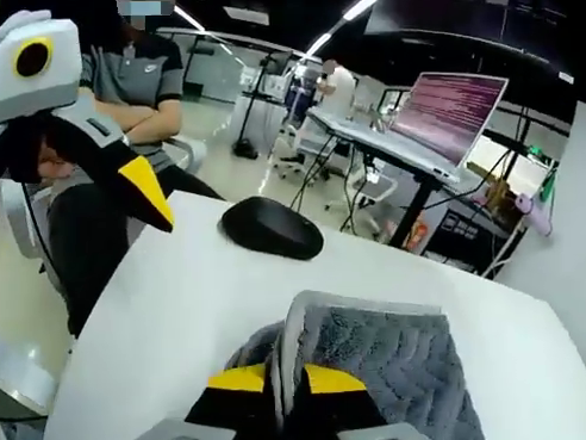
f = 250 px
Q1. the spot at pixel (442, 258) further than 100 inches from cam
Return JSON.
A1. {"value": false}

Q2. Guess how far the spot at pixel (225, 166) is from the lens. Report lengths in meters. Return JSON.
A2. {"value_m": 2.674}

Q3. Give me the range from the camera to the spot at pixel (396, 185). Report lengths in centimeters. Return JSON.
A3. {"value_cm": 232.6}

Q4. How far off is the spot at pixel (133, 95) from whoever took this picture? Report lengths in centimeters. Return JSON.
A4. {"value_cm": 52.4}

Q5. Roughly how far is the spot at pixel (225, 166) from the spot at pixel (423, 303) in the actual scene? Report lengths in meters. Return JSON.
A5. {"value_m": 2.673}

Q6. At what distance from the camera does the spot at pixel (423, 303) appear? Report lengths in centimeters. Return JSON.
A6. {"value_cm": 25.1}

